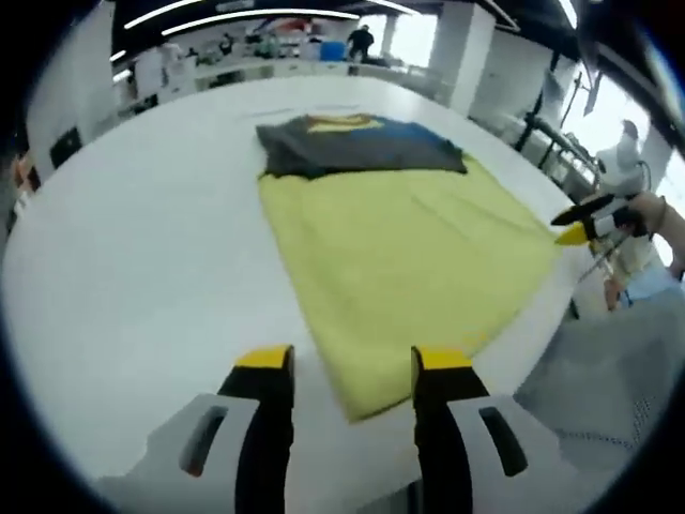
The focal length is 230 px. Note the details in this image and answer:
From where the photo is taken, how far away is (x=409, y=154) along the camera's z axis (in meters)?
0.301

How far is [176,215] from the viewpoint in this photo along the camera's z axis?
175mm

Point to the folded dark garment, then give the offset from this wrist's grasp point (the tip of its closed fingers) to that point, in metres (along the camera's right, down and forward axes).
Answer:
(359,145), offset (0.013, -0.203, 0.172)

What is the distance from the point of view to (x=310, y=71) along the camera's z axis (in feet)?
5.546

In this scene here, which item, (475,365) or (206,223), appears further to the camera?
(206,223)

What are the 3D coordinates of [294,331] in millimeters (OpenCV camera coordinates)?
(-35, 48, 131)

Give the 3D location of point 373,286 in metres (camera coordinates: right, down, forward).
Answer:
(0.015, 0.023, 0.158)

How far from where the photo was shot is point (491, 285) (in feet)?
0.571

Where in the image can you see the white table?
[139, 268]

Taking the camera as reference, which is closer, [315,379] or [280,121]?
[315,379]

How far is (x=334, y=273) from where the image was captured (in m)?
0.161

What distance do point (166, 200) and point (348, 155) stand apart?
229mm

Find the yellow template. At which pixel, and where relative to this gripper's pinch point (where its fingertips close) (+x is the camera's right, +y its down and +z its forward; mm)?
(401, 268), offset (41, -39, 48)

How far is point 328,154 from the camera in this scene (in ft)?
0.867

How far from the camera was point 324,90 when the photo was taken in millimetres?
563

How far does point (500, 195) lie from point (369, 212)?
0.755 ft

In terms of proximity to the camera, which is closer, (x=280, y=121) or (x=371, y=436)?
(x=371, y=436)

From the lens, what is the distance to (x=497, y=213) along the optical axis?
0.249 metres

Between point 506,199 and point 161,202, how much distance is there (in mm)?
464

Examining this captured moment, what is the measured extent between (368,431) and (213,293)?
0.132m
